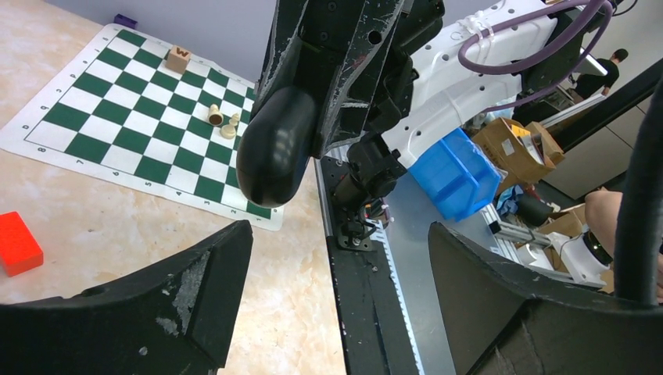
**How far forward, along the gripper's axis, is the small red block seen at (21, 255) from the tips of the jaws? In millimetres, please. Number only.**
60

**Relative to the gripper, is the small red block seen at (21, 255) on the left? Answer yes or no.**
Yes

